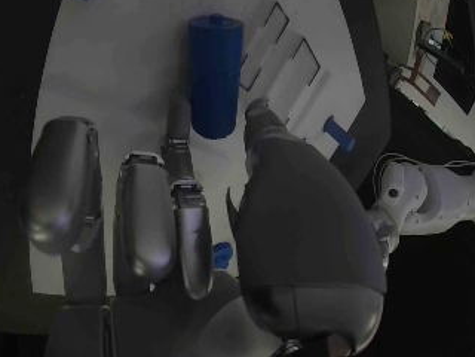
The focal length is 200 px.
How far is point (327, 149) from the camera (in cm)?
27.7
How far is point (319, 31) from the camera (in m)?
0.163
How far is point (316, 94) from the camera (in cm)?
20.1
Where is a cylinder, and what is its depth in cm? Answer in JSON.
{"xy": [215, 39], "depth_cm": 9.7}
